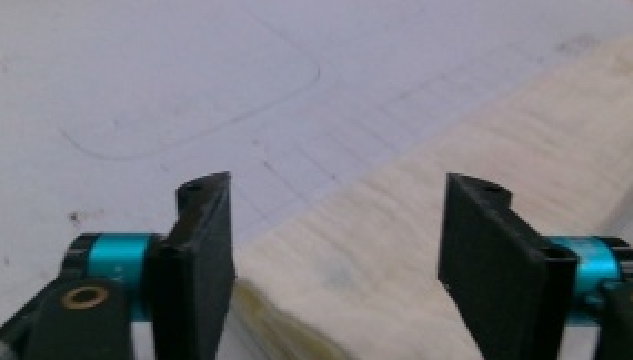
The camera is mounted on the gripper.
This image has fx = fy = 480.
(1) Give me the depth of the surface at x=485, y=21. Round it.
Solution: The surface at x=485, y=21 lies at roughly 38cm from the camera.
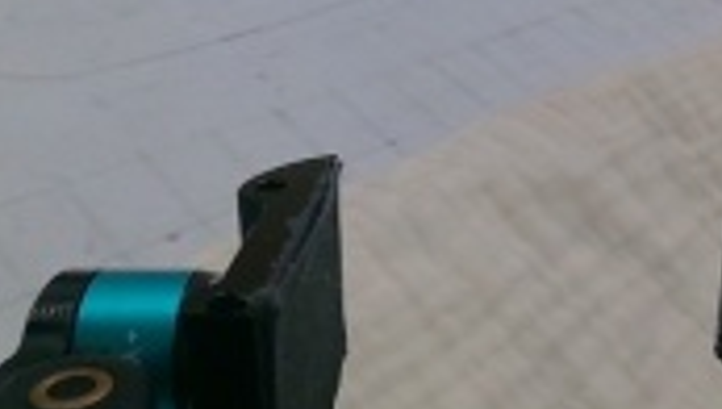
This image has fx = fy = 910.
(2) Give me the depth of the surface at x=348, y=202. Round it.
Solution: The surface at x=348, y=202 lies at roughly 22cm from the camera.
